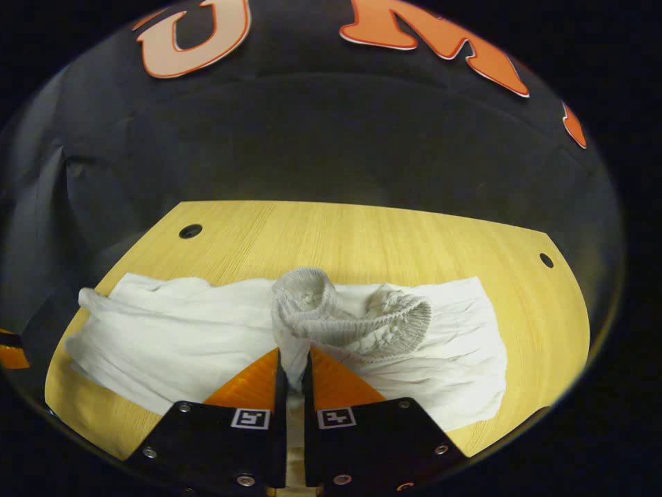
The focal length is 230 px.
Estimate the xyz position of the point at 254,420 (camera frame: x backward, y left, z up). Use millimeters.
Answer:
(-55, 24, -74)

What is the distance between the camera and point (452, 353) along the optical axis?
0.647ft

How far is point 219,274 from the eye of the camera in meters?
0.309

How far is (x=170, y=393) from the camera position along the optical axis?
4.98 inches

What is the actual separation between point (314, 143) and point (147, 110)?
42.4cm

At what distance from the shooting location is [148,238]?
1.212 ft

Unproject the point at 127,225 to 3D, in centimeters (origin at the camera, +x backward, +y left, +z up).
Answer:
(-50.0, 66.5, 9.7)

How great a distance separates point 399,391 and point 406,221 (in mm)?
403

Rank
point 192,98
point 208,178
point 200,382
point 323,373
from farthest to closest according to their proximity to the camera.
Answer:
point 208,178, point 192,98, point 200,382, point 323,373

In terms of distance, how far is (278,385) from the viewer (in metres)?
0.090

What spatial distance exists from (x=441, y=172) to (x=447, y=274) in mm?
252

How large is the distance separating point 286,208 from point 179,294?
12.70 inches

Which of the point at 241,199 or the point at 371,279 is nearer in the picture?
the point at 371,279

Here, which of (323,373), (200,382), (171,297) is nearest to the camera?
(323,373)

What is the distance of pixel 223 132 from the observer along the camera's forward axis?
372mm

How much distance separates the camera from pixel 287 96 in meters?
0.311

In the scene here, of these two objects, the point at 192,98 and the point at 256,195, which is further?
the point at 256,195

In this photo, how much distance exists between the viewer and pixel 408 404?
0.222 ft

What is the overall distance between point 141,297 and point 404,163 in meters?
0.550

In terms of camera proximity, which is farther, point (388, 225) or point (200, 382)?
point (388, 225)

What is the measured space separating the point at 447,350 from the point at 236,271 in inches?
12.52

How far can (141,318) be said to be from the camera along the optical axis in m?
0.185

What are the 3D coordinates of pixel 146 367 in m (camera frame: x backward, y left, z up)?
(-0.141, 0.190, -0.149)
